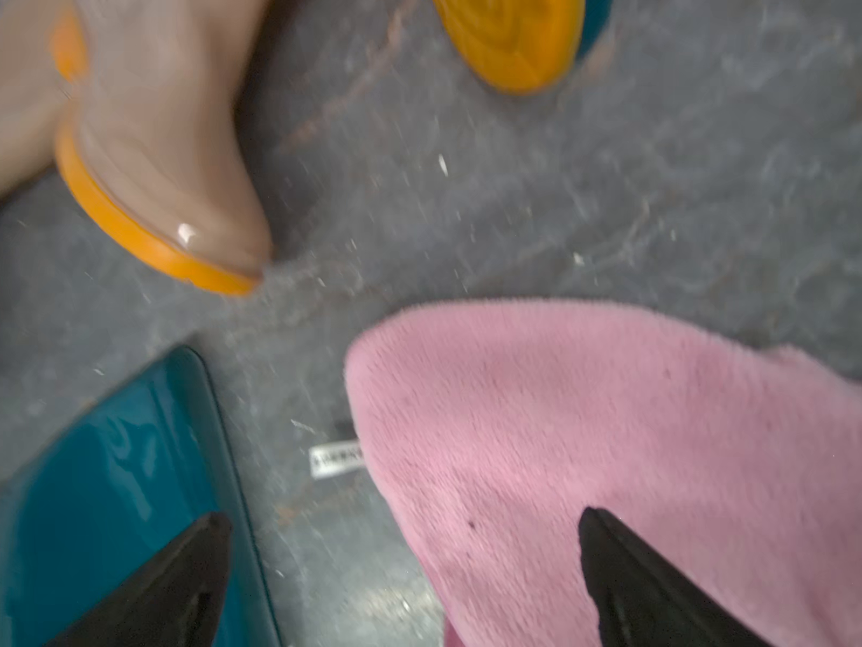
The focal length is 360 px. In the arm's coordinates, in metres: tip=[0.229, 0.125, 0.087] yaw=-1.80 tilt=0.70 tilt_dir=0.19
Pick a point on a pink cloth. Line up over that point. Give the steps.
Pink cloth: pixel (533, 410)
Going straight down, the gripper lands at: (470, 472)
Error right in the picture: about 0.027 m
Error up in the picture: about 0.026 m
Picture right, in the arm's axes = (cos(yaw), sin(yaw)) = (cos(-1.80), sin(-1.80)) = (-0.227, -0.974)
Picture up, in the arm's axes = (-sin(yaw), cos(yaw)) = (0.974, -0.227)
Move = error right * picture right + error up * picture up = 0.027 * (-0.227, -0.974) + 0.026 * (0.974, -0.227) = (0.019, -0.032) m
Target = tip + move = (0.229, 0.125) + (0.019, -0.032) = (0.248, 0.093) m
Length of the move = sqrt(0.019^2 + (-0.032)^2) = 0.037 m
Lined up to begin with (within 0.02 m)? 0.037 >= 0.02, so no
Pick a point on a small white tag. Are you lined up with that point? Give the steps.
Small white tag: pixel (336, 459)
Going straight down, the gripper lands at: (470, 472)
Error right in the picture: about -0.074 m
Error up in the picture: about -0.002 m
Picture right, in the arm's axes = (cos(yaw), sin(yaw)) = (cos(-1.80), sin(-1.80)) = (-0.227, -0.974)
Picture up, in the arm's axes = (-sin(yaw), cos(yaw)) = (0.974, -0.227)
Move = error right * picture right + error up * picture up = -0.074 * (-0.227, -0.974) + (-0.002) * (0.974, -0.227) = (0.015, 0.073) m
Target = tip + move = (0.229, 0.125) + (0.015, 0.073) = (0.244, 0.198) m
Length of the move = sqrt(0.015^2 + 0.073^2) = 0.075 m
Lined up (within 0.02 m)? 0.075 >= 0.02, so no
